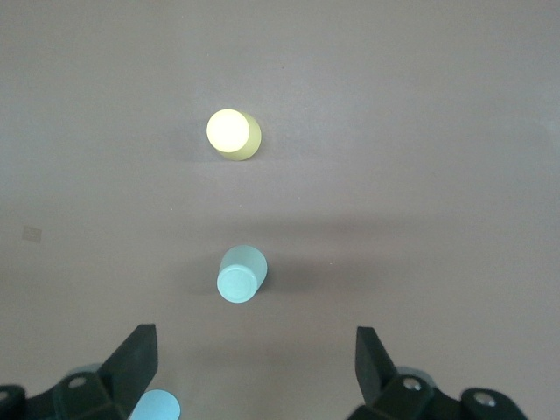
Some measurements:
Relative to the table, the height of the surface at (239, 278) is eight centimetres.
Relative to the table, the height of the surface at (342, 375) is zero centimetres.
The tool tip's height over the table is thirty-eight centimetres.
